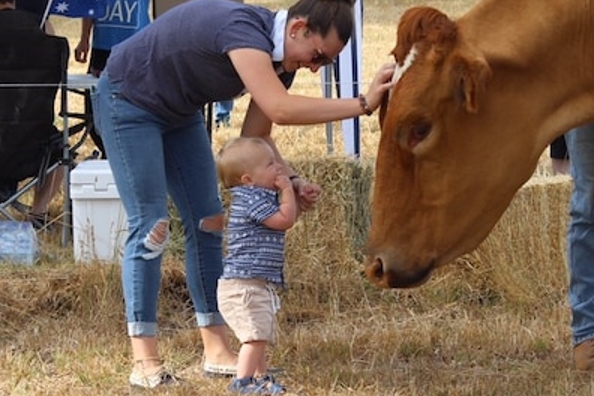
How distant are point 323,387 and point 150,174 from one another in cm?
98

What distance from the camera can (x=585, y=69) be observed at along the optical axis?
206 inches

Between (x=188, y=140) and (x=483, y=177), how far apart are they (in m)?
1.24

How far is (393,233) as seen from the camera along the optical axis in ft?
17.4

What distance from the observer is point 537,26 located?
519cm

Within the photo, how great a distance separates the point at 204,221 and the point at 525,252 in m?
1.84

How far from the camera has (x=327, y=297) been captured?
7194 mm

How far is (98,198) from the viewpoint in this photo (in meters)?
7.77

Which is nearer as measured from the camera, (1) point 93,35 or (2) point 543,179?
(2) point 543,179

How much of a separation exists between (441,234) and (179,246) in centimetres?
250

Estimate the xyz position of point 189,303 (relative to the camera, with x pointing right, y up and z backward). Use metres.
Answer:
(-0.48, -0.47, -7.11)

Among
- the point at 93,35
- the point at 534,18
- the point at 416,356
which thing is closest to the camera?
the point at 534,18

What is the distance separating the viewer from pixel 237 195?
565cm

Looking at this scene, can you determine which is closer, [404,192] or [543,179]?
[404,192]

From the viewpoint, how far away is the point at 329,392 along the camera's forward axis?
18.5 ft

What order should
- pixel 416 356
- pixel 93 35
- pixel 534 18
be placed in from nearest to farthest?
1. pixel 534 18
2. pixel 416 356
3. pixel 93 35

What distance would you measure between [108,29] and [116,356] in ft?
12.8

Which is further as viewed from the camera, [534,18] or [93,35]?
[93,35]

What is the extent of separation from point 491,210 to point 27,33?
3627mm

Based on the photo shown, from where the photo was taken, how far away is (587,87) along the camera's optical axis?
5266mm

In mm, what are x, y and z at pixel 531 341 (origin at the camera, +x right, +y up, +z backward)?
(936, -571, -6436)

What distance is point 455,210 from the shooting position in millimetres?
5280

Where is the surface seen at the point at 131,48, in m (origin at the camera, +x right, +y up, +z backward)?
(-0.59, 0.53, -5.72)
